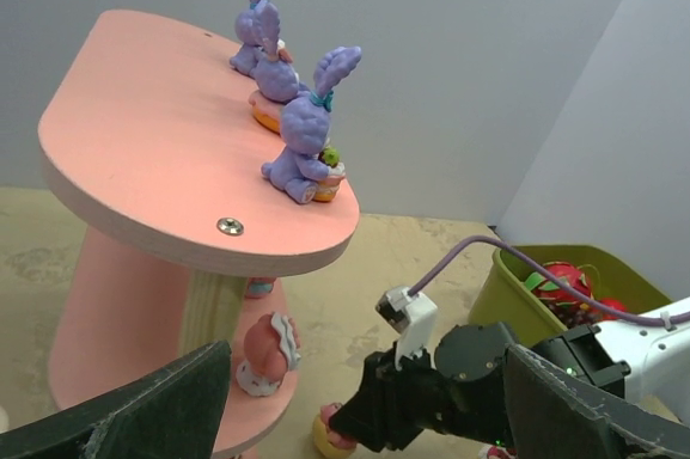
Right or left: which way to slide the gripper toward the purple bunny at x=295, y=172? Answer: left
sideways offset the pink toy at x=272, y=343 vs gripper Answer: 77 millimetres to the left
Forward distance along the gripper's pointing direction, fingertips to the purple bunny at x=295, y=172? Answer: 149 millimetres
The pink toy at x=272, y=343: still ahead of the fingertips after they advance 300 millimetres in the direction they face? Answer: no
